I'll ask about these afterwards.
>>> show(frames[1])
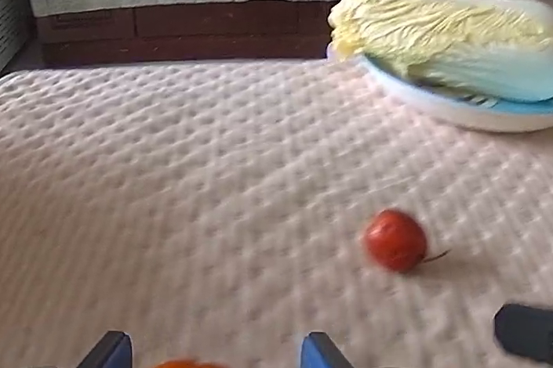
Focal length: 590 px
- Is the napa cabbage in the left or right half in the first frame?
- right
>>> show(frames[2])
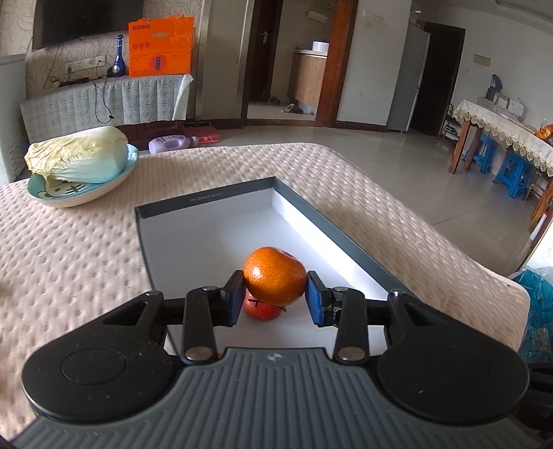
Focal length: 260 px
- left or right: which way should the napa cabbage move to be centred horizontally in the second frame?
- right
